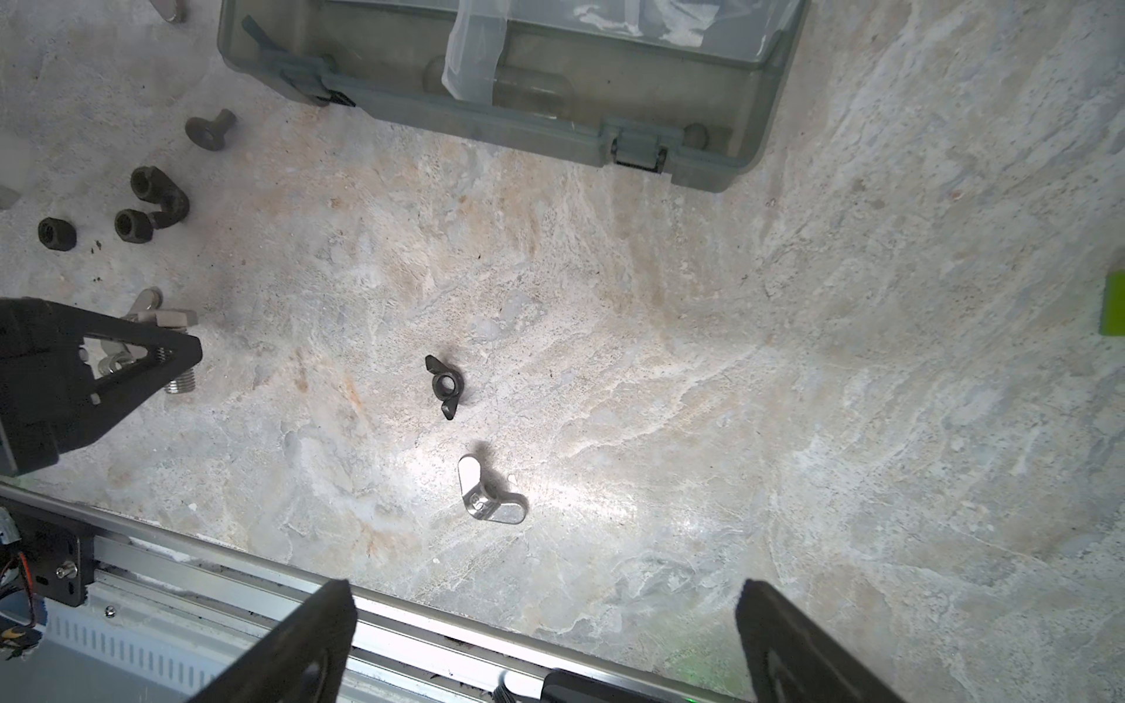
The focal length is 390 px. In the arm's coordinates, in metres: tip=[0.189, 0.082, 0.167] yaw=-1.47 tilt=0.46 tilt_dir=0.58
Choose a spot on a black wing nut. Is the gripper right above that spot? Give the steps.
Black wing nut: pixel (446, 387)
Going straight down, the gripper lands at: (595, 447)
Offset right in the image ≈ -0.100 m
Offset up in the image ≈ 0.034 m
Image right, in the arm's axes = (cos(yaw), sin(yaw)) = (cos(-1.47), sin(-1.47)) = (0.101, -0.995)
Image up, in the arm's axes = (-sin(yaw), cos(yaw)) = (0.995, 0.101)
Move = offset right * image right + offset up * image up = -0.100 * (0.101, -0.995) + 0.034 * (0.995, 0.101) = (0.024, 0.103) m
Target = tip + move = (0.189, 0.082) + (0.024, 0.103) = (0.213, 0.185) m
Distance to move = sqrt(0.024^2 + 0.103^2) = 0.106 m
Lined up (within 0.02 m)? 0.106 >= 0.02, so no
